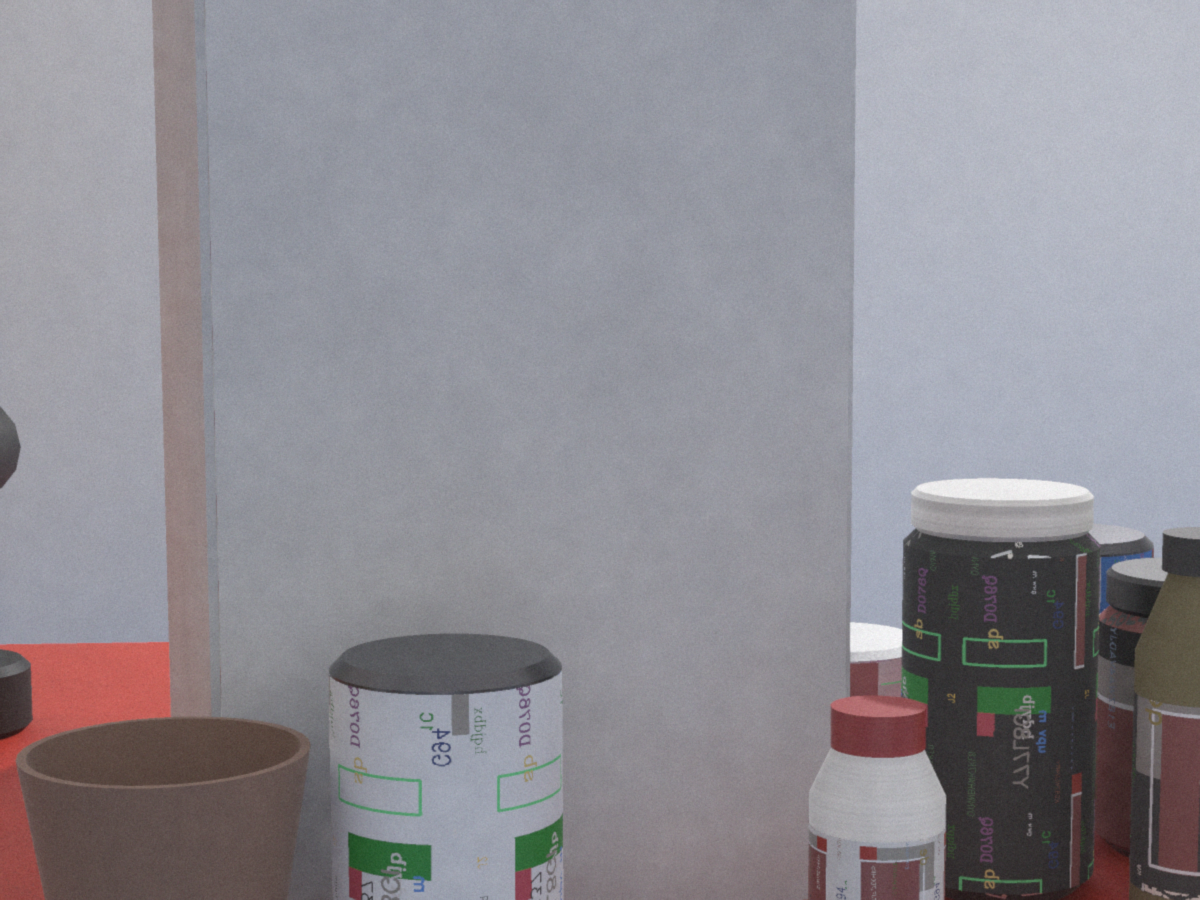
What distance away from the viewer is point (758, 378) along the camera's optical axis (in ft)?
2.47

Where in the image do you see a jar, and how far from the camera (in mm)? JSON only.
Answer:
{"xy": [1007, 678], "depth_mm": 757}

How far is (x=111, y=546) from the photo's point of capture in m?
4.60

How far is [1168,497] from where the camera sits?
4.07 metres

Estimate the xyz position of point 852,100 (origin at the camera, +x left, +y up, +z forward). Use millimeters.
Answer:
(-89, 124, 756)

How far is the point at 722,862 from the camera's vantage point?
2.523 feet

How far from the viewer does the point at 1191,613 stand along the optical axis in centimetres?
72.4

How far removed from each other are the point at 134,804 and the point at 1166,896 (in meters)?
0.35

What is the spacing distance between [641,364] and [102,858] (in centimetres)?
24.6

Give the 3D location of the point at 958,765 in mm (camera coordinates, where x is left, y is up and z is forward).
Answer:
(-129, -113, 766)

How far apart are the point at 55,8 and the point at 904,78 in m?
1.79

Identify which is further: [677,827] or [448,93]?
[677,827]

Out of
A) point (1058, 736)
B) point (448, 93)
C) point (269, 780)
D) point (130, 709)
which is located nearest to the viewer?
point (269, 780)

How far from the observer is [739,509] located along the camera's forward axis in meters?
0.76

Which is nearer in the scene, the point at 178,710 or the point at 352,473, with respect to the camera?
the point at 352,473

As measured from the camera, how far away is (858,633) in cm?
109.3

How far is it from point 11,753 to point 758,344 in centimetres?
44.7

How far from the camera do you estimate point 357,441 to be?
71.8 centimetres
